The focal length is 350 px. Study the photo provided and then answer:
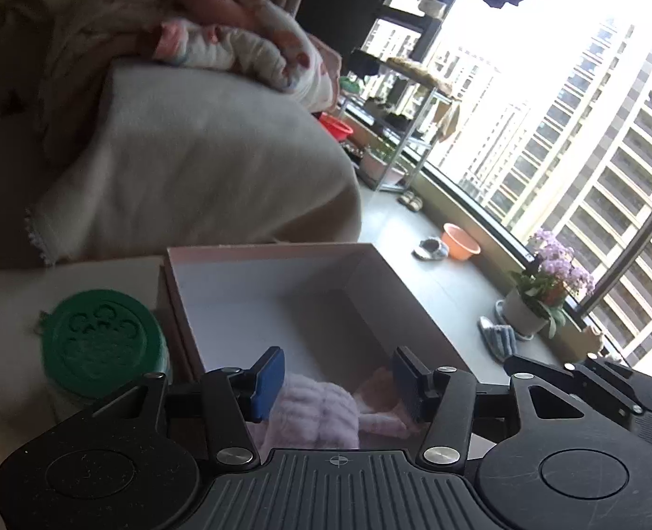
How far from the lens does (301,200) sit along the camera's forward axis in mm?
334

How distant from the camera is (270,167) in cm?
30.0

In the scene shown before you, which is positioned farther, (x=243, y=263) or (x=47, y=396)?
(x=243, y=263)

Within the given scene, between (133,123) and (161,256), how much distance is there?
0.12 metres

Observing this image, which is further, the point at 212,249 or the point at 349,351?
the point at 349,351

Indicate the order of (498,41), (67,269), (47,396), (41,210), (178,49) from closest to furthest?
1. (47,396)
2. (41,210)
3. (67,269)
4. (178,49)
5. (498,41)

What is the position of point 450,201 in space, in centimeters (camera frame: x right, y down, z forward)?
(79.8, -40.8, 213.8)

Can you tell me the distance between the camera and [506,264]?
1.87 meters

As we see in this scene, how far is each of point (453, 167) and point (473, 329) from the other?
1.28m

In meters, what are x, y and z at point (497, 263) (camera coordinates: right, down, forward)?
(1.010, -0.008, 1.908)

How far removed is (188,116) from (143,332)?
0.18 meters

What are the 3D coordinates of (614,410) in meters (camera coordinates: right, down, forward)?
(0.186, 0.095, 0.155)

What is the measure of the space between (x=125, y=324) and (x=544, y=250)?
1777mm

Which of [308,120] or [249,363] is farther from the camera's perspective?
[308,120]

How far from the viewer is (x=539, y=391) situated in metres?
0.08

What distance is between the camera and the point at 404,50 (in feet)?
7.54

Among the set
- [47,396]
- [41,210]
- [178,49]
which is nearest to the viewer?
[47,396]

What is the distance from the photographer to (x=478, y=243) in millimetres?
2018

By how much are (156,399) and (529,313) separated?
1740 mm

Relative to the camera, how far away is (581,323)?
157.6cm

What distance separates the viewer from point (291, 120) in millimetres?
340

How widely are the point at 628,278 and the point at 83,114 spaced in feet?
7.65

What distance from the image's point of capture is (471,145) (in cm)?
219.7
